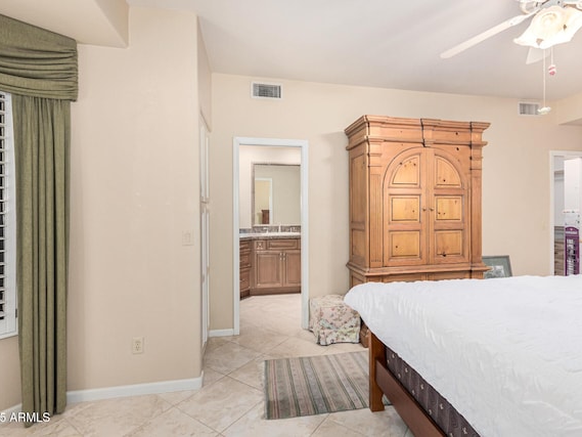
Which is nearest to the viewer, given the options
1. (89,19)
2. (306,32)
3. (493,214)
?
(89,19)

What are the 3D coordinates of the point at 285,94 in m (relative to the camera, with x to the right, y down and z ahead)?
(-0.05, -1.39, 3.67)

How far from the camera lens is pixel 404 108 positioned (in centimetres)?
393

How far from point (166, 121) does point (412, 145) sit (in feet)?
7.61

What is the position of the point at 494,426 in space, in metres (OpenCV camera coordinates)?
(0.62, 0.63, 0.97)

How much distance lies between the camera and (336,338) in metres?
3.31

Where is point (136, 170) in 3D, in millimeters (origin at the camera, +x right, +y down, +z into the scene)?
(-1124, -351, 2444)

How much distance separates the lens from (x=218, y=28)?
2.68 meters

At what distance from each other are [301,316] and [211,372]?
159cm

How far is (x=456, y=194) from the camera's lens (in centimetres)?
341

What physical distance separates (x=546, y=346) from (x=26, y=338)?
2763 mm

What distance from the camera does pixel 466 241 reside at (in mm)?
3442

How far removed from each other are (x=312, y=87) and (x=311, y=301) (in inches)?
94.7

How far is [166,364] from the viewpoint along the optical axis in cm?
247

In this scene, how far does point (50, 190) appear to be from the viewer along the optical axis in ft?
7.28

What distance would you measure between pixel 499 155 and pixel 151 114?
13.4 feet

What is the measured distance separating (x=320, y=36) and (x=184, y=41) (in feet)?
3.63

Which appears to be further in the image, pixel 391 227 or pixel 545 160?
pixel 545 160

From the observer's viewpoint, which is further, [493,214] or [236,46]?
[493,214]

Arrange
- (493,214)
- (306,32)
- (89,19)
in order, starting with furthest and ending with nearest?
(493,214) → (306,32) → (89,19)

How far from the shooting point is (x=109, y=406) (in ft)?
7.53

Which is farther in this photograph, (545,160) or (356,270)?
(545,160)

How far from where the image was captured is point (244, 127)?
3.59m
